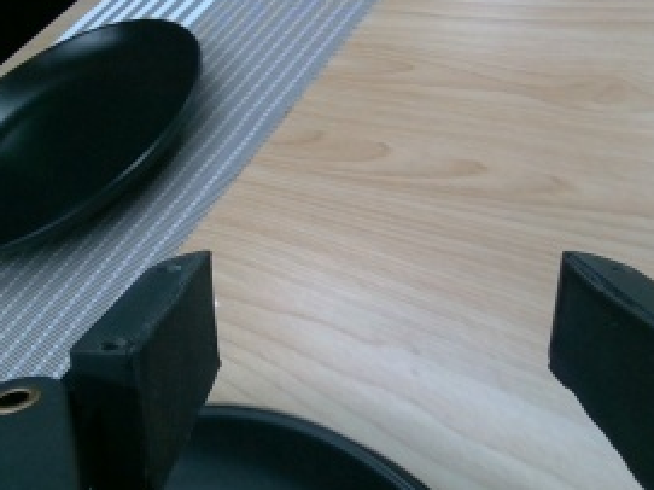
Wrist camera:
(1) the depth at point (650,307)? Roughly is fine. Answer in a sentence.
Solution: The estimated depth of point (650,307) from the camera is 7 cm.
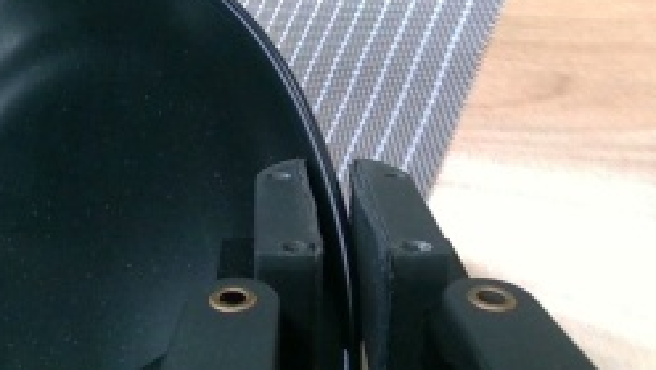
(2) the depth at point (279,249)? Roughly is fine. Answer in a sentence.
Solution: The estimated depth of point (279,249) from the camera is 8 cm.
